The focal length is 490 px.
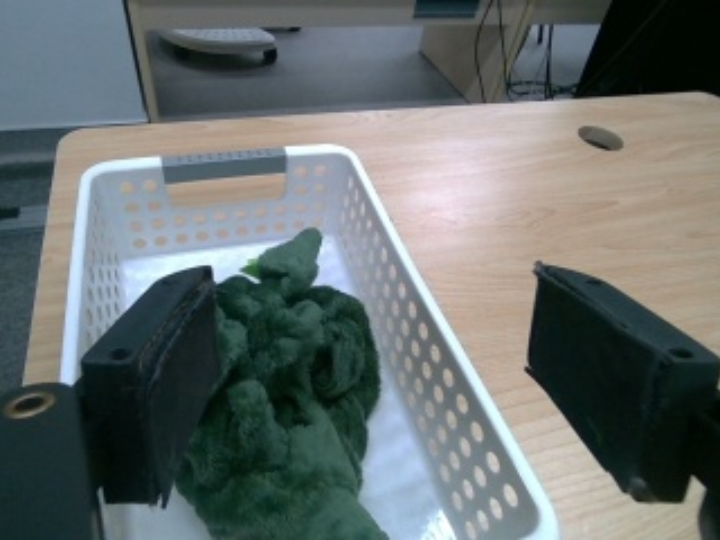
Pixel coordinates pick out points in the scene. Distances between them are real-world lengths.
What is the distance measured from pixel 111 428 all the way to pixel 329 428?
15.7 centimetres

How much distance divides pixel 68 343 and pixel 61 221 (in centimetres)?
19.2

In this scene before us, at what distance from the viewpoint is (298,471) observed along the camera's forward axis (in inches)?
7.36

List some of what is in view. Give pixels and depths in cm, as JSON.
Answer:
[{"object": "white basket", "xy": [430, 338], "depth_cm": 24.6}, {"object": "crumpled green cloth", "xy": [286, 394], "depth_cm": 21.6}, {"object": "table", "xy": [633, 203], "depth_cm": 47.2}]

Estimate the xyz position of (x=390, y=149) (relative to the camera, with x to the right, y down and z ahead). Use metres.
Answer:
(0.029, -0.117, 0.478)

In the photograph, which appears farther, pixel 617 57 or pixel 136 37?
pixel 617 57

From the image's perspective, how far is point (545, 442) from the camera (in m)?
0.288

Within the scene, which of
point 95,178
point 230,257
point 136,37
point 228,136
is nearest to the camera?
point 95,178

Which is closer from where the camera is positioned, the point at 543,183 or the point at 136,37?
the point at 543,183

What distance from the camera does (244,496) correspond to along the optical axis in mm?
180

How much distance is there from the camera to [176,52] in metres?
1.751

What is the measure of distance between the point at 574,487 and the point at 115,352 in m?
0.276

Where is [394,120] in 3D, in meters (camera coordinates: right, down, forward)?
(0.036, -0.157, 0.517)

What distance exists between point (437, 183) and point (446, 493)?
0.915 feet

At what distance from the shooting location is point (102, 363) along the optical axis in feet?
0.208

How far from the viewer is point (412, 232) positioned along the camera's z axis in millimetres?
398

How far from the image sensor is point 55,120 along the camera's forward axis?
1.285m

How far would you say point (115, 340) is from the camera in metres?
0.069
